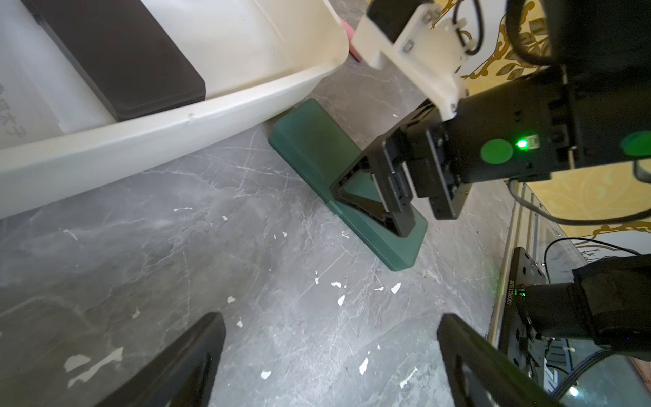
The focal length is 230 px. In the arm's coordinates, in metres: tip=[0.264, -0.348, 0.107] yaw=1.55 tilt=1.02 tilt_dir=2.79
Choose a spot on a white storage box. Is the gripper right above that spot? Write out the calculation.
White storage box: pixel (263, 48)
Going straight down, the gripper lands at: (264, 323)
Offset right in the picture ≈ -0.039 m
Offset up in the picture ≈ 0.280 m
Picture right, in the arm's axes = (cos(yaw), sin(yaw)) = (cos(1.55), sin(1.55)) = (0.021, 1.000)
Picture up, in the arm's axes = (-sin(yaw), cos(yaw)) = (-1.000, 0.021)
Move = offset right × picture right + offset up × picture up = -0.039 × (0.021, 1.000) + 0.280 × (-1.000, 0.021) = (-0.281, -0.033) m
Target = tip + move = (0.264, -0.348) + (-0.281, -0.033) = (-0.017, -0.381) m
Distance to move = √((-0.281)² + (-0.033)²) = 0.283 m
Lined up (within 0.02 m)? 0.283 ≥ 0.02, so no
